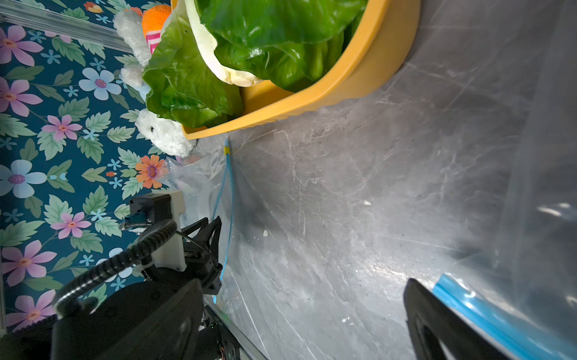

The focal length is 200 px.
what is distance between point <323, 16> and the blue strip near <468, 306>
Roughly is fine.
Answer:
Approximately 0.17 m.
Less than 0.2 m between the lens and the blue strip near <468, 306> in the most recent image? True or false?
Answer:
True.
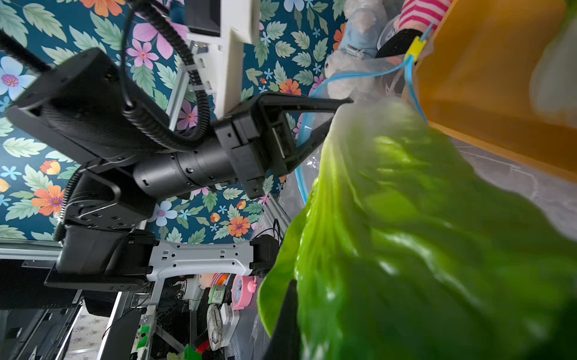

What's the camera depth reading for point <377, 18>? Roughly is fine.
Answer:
Approximately 0.39 m.
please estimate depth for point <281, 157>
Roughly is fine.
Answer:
Approximately 0.18 m.
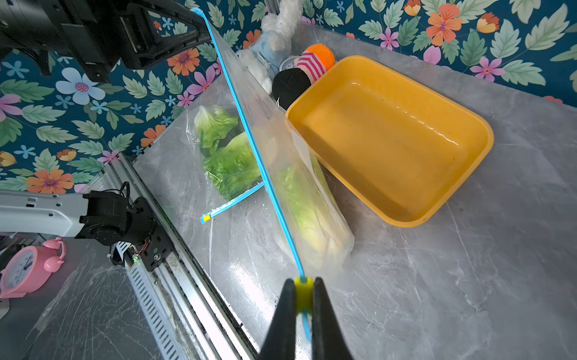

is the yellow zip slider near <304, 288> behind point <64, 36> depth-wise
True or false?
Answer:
False.
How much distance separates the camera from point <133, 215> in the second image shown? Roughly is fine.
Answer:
Approximately 0.19 m.
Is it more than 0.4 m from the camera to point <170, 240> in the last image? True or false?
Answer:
True.
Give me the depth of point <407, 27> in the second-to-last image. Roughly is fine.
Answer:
Approximately 0.34 m.
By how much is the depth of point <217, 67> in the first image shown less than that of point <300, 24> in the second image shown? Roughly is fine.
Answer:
0.44 m.
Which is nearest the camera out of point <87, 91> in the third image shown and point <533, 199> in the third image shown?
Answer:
Point <533, 199> in the third image shown.
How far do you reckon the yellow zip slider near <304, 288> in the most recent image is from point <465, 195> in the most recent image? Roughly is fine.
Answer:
Approximately 0.42 m.
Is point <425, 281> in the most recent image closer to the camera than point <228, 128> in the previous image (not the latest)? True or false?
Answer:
False.
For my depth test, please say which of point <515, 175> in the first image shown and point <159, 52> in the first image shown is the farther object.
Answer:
Point <159, 52> in the first image shown.
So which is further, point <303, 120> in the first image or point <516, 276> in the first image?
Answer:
Point <303, 120> in the first image.
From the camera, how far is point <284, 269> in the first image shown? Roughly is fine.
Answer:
Approximately 0.26 m.
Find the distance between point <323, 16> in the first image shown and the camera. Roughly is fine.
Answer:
Approximately 0.10 m.
